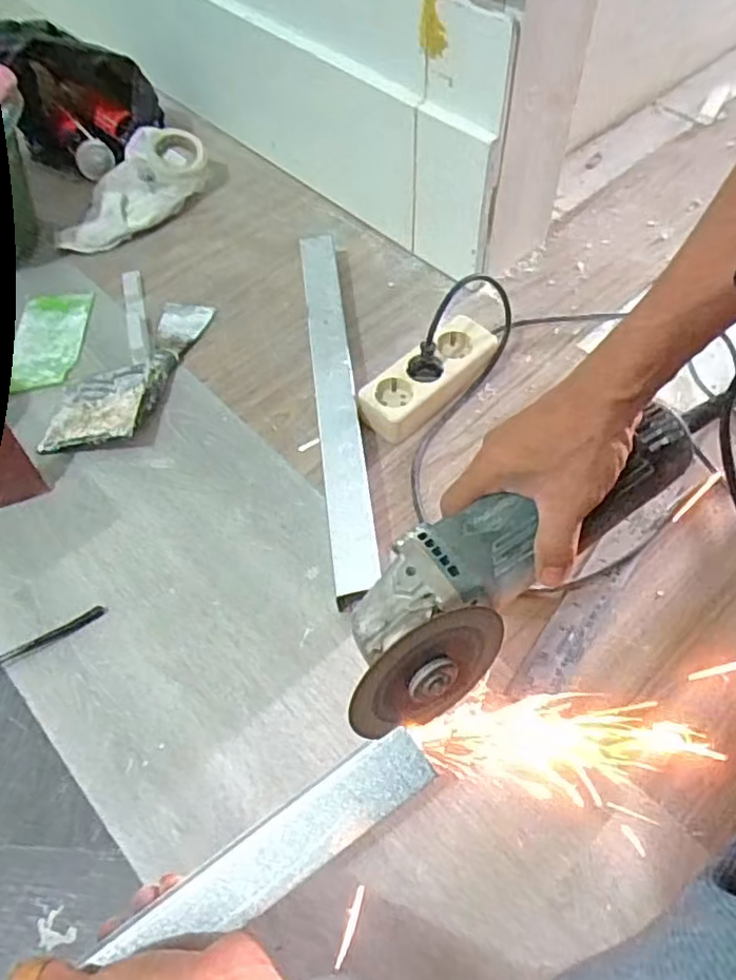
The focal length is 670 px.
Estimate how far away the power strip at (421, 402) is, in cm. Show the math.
Endpoints: (368, 426), (489, 331)
True size ≈ 15.6 cm
Size in pixels = √((489 - 368)² + (426 - 331)²) = 154 px
Distance = focal length × true size / size in pixels = 670 × 15.6 / 154 = 67.9 cm
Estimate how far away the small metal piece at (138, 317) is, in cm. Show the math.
Endpoints: (129, 271), (142, 362)
True size ≈ 10.3 cm
Size in pixels = √((142 - 129)² + (362 - 271)²) = 92 px
Distance = focal length × true size / size in pixels = 670 × 10.3 / 92 = 75.0 cm
